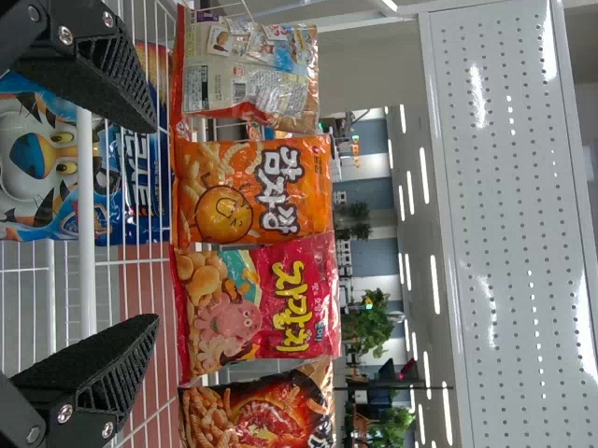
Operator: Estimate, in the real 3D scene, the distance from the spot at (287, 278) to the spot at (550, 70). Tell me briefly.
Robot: ~18 in
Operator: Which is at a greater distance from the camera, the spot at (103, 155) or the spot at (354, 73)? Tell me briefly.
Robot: That would be the spot at (354, 73).
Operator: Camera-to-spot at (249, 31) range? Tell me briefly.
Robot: Approximately 19 in.
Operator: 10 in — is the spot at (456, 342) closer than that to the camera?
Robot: no
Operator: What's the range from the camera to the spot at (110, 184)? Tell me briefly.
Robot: About 18 in from the camera.
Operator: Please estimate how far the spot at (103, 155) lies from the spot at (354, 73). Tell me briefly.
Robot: I get 64 in.
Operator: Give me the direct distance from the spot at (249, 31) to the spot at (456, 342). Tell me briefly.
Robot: Estimated: 19 in.
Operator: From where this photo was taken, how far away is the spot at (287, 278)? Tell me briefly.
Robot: Approximately 18 in.
